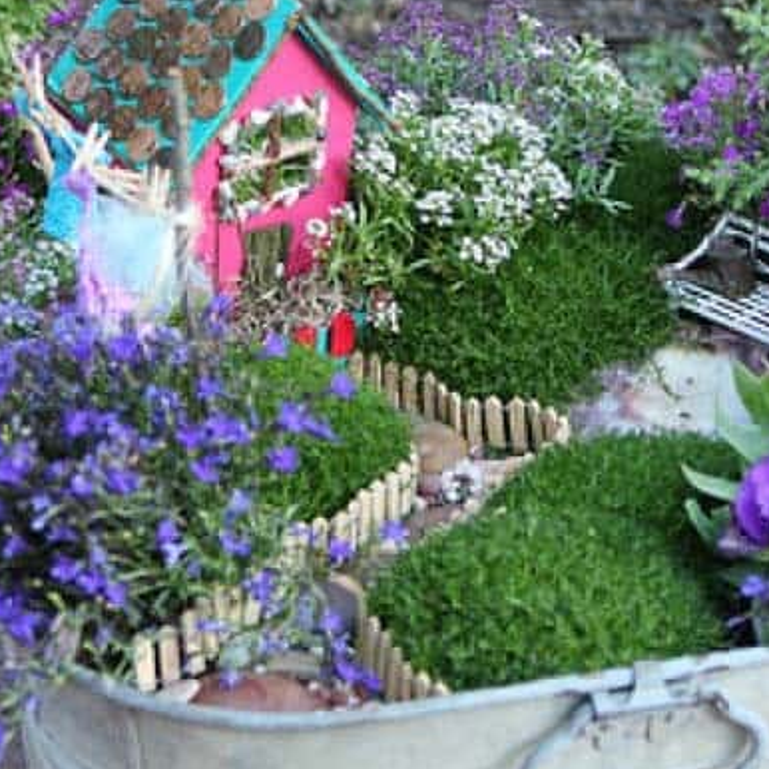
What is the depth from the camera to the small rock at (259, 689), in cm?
202.9
